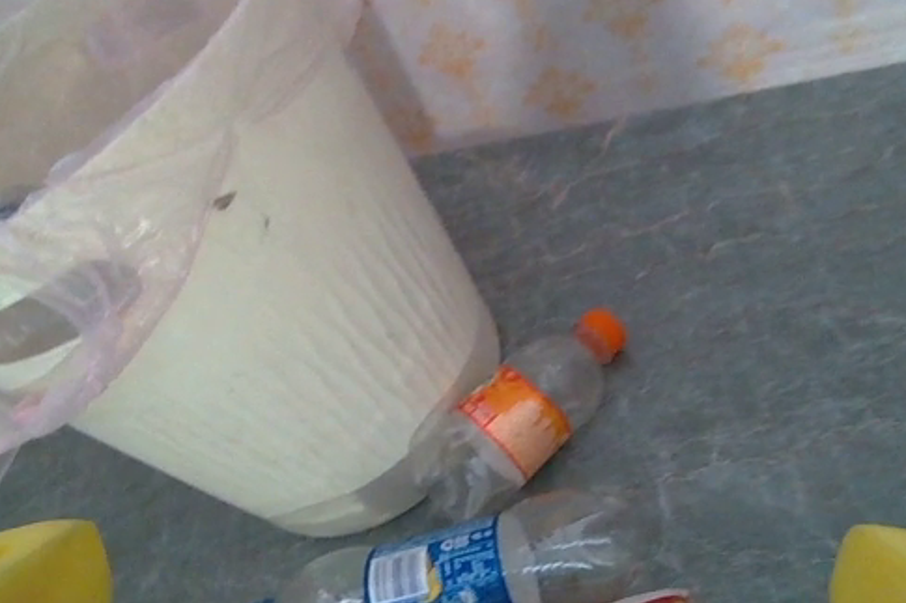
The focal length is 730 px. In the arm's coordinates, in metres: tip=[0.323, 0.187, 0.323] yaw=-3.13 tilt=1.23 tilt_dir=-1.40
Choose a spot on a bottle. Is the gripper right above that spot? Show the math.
Bottle: at (475, 456)
Where the gripper would land: below the picture
Offset right in the picture ≈ -0.112 m
Offset up in the picture ≈ 0.167 m
Picture right, in the arm's axes = (cos(yaw), sin(yaw)) = (cos(-3.13), sin(-3.13)) = (-1.000, -0.012)
Picture up, in the arm's axes = (-sin(yaw), cos(yaw)) = (0.012, -1.000)
Move = offset right × picture right + offset up × picture up = -0.112 × (-1.000, -0.012) + 0.167 × (0.012, -1.000) = (0.114, -0.166) m
Goal = tip + move = (0.323, 0.187) + (0.114, -0.166) = (0.437, 0.021) m
Length of the move = √(0.114² + (-0.166)²) = 0.201 m
Lined up (within 0.02 m)? 0.201 ≥ 0.02, so no
